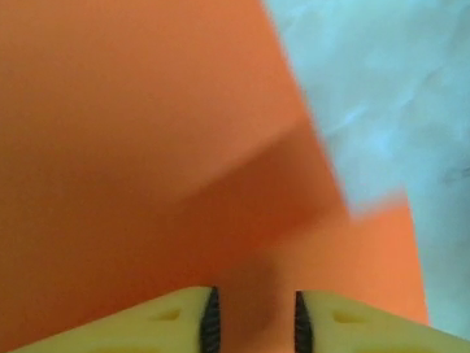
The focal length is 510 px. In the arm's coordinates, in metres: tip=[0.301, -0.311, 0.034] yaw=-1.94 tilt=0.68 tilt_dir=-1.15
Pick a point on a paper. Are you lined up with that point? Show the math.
Paper: pixel (42, 73)
Where the gripper would land if lowered straight down: (215, 287)
Gap right in the image ≈ -0.035 m
Gap up in the image ≈ 0.044 m
Image right, in the arm's axes = (cos(yaw), sin(yaw)) = (cos(-1.94), sin(-1.94)) = (-0.361, -0.933)
Image up, in the arm's axes = (-sin(yaw), cos(yaw)) = (0.933, -0.361)
Move = gap right × image right + gap up × image up = -0.035 × (-0.361, -0.933) + 0.044 × (0.933, -0.361) = (0.054, 0.017) m
New position = tip + move = (0.301, -0.311) + (0.054, 0.017) = (0.355, -0.294) m
Length of the move = √(0.054² + 0.017²) = 0.057 m
Lined up (within 0.02 m)? 0.057 ≥ 0.02, so no
